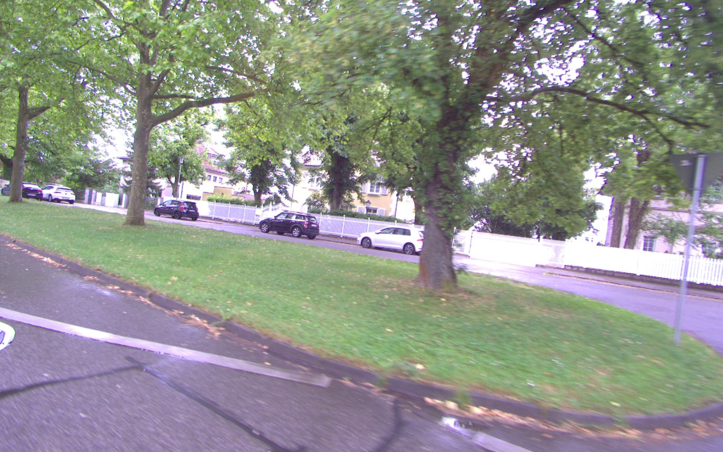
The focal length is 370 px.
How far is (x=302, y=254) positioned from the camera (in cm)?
1203

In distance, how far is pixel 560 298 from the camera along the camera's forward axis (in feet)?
30.3

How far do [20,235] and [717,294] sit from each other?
26505 millimetres

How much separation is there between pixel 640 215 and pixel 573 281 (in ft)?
29.1

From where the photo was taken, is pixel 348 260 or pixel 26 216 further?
pixel 26 216

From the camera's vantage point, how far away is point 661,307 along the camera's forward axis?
10.2 m

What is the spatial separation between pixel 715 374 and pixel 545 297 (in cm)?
428

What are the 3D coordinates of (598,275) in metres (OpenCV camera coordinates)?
(12.50, 2.02, 19.76)

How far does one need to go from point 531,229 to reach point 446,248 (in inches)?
1141

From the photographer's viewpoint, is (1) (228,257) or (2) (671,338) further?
(1) (228,257)

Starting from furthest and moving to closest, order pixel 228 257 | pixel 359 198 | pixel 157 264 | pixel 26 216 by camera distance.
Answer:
1. pixel 359 198
2. pixel 26 216
3. pixel 228 257
4. pixel 157 264

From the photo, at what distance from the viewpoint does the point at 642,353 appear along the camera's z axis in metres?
5.35

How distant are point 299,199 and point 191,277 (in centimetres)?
3465

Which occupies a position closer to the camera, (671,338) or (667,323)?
(671,338)

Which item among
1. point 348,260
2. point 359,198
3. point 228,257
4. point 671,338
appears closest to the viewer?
point 671,338

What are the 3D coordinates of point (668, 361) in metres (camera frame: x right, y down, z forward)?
(4.22, 1.67, 5.13)

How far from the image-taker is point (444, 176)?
24.2 feet

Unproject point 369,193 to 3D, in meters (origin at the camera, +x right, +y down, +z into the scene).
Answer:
(0.61, -4.17, 37.63)

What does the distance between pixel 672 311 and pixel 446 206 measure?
733 cm

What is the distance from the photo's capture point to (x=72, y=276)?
7.63 meters

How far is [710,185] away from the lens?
5.83 meters

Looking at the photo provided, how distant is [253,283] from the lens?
734cm

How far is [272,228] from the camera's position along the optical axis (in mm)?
24288
